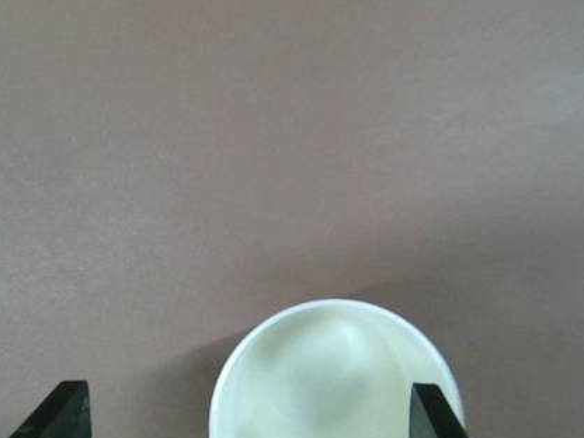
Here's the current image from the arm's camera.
### In this picture, how far from the camera is the spot at pixel [490, 239]? [cm] A rough figure will do.
~26 centimetres

### The spot at pixel [333, 434] — depth? [cm] A rough figure will do.
~23 centimetres

### Is the separation between the spot at pixel [535, 82] and the camera under 10 centimetres? (yes/no)
no

### Which has the lower depth value, the spot at pixel [51, 249] or the spot at pixel [35, 437]?
the spot at pixel [35, 437]

### depth from camera for the spot at pixel [58, 310]
[cm] A rough figure will do.
~24 centimetres

### depth from camera for the spot at pixel [128, 315]
[cm] A rough figure will do.
~24 centimetres

### How much is the distance from the spot at pixel [51, 249] to the spot at pixel [58, 310]? [cm] A rough figure will do.
~3 centimetres

